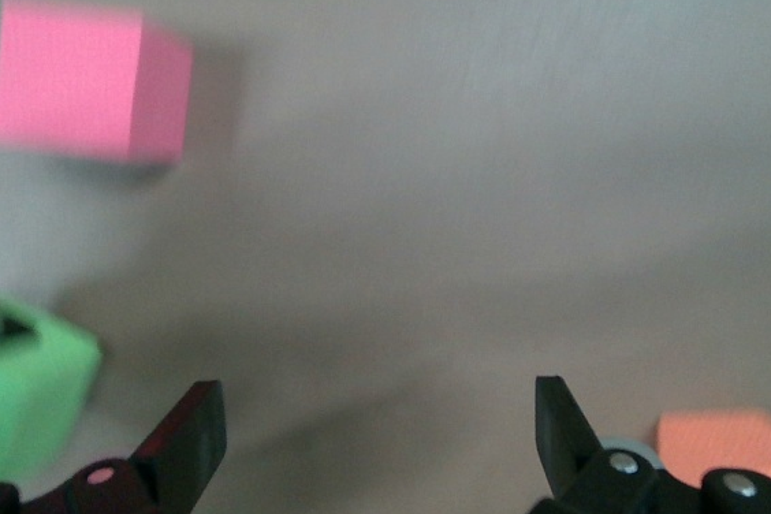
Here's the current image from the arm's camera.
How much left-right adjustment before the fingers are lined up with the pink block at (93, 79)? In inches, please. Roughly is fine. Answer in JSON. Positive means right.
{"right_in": -5}

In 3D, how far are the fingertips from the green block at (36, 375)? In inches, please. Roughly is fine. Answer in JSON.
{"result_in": 6}

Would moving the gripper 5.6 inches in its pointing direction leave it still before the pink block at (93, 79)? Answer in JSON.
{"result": false}

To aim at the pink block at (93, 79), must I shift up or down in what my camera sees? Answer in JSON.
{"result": "up"}

